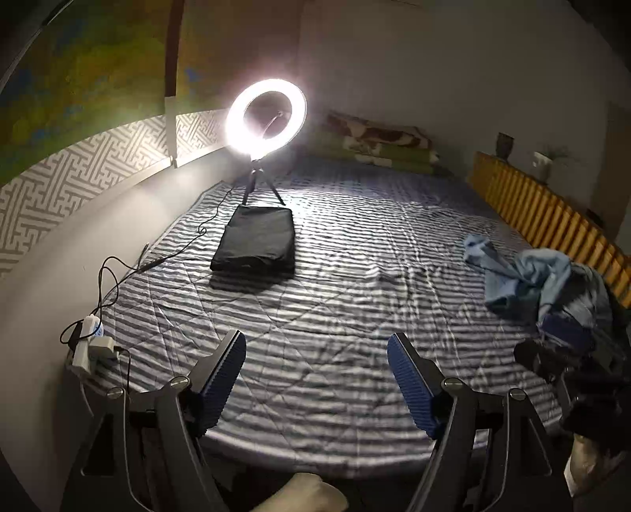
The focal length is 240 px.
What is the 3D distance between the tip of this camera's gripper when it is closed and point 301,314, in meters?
0.332

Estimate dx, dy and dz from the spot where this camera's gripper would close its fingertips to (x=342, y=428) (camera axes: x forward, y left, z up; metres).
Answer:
(0.158, -0.035, -0.189)

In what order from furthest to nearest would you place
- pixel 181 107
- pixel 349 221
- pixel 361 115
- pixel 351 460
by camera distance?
pixel 361 115, pixel 349 221, pixel 181 107, pixel 351 460

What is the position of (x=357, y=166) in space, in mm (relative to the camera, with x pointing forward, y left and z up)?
(1382, -247, 622)

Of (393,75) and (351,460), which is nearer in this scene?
(351,460)

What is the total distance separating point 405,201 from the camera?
976 mm

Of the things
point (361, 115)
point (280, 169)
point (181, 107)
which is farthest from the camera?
point (361, 115)

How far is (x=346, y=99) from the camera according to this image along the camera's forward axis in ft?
5.011

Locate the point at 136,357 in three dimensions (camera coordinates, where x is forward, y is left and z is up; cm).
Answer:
(33.3, 32.8, -16.1)

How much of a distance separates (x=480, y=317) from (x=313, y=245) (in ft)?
1.495

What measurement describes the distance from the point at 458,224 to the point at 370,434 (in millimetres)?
823

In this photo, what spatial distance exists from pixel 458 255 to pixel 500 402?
68.7 cm

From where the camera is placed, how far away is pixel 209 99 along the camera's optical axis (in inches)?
24.30

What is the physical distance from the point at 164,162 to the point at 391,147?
131.6 cm

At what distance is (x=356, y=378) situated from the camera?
0.355 m

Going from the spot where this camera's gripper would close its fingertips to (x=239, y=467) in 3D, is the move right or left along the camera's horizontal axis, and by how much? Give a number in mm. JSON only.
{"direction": "left", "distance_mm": 101}

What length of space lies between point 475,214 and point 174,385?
122.7 cm

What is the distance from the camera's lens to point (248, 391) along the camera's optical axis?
1.066ft

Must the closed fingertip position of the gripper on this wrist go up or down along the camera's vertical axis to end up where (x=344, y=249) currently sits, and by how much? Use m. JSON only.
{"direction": "up", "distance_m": 0.084}

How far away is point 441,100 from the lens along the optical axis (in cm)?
140.7

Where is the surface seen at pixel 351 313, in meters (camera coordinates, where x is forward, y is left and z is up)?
(0.463, -0.066, -0.087)

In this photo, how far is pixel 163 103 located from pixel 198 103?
164 mm

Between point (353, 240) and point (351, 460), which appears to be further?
point (353, 240)

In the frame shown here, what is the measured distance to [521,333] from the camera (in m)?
0.412

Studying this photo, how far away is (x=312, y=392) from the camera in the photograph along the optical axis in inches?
13.11

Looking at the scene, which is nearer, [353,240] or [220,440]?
[220,440]

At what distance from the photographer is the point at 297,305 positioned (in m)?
0.475
